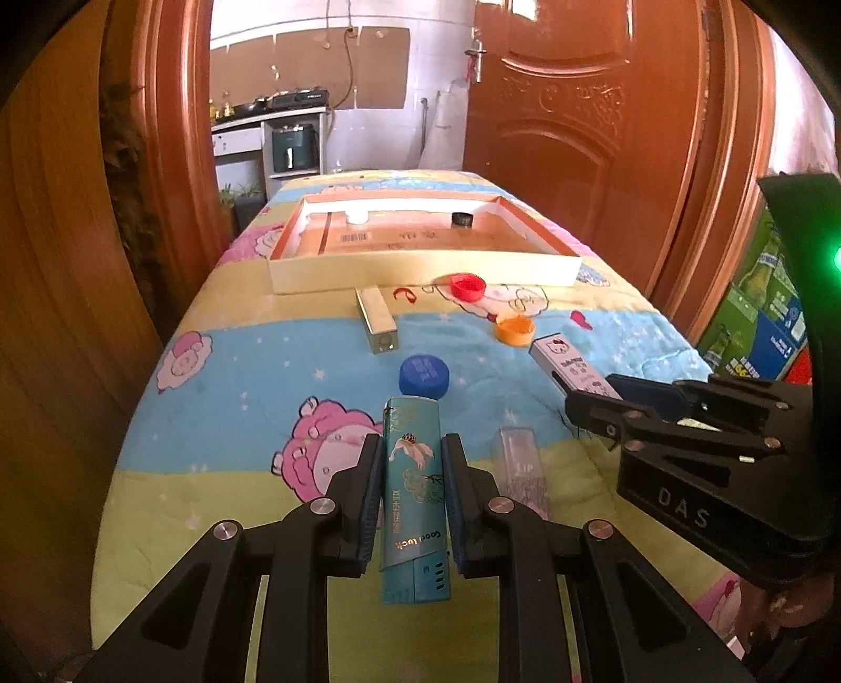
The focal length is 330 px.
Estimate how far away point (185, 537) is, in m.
0.110
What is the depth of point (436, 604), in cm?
10.7
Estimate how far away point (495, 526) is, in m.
0.071
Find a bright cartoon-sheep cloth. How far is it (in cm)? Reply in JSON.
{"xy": [264, 397], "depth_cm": 18.2}
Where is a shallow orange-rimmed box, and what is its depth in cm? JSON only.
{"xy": [355, 238], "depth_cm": 35.2}
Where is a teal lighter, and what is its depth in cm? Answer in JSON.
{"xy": [416, 568], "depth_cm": 8.5}
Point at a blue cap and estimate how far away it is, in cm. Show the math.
Position in the image: (424, 375)
Edge pixels: (399, 372), (449, 380)
Size in pixels = √((449 - 399)² + (380 - 372)²) = 51 px
Actual size ≈ 2.9 cm
Distance = focal length × actual size / size in pixels = 330 × 2.9 / 51 = 18.8 cm
